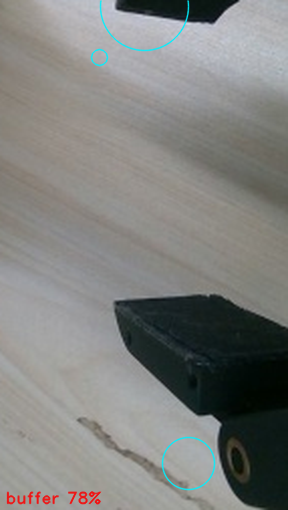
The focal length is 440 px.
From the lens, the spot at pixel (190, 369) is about 73 mm away.
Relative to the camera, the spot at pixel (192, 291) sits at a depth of 167 mm.
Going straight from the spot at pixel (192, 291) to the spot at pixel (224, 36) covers 94 mm.
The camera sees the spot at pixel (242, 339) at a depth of 79 mm.
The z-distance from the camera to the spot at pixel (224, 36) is 153 mm.
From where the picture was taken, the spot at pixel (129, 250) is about 171 mm away.
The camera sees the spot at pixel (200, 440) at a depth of 171 mm.
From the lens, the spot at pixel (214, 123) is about 158 mm away.
